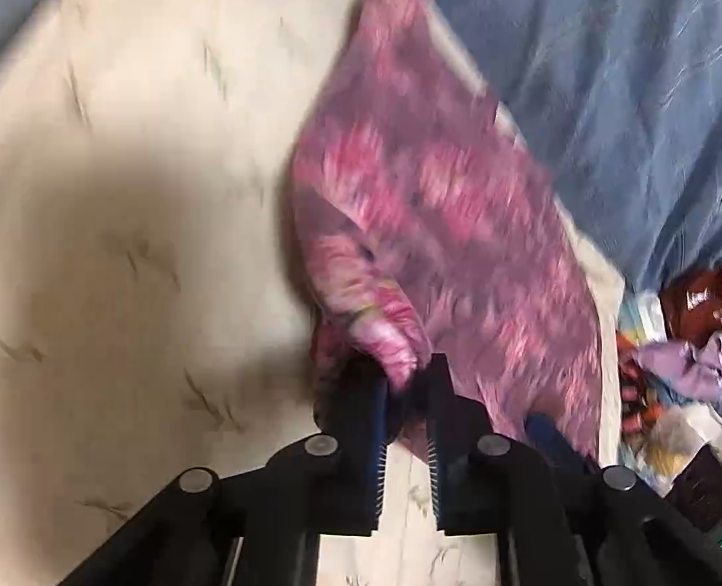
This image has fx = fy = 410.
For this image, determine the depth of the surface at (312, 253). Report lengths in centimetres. 14.7 centimetres
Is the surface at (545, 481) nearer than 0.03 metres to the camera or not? no
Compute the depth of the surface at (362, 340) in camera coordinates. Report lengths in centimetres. 12.3 centimetres
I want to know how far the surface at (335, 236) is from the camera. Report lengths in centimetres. 15.0 centimetres
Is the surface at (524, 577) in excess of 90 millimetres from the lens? no
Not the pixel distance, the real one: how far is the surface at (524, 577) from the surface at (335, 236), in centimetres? 12.5 centimetres
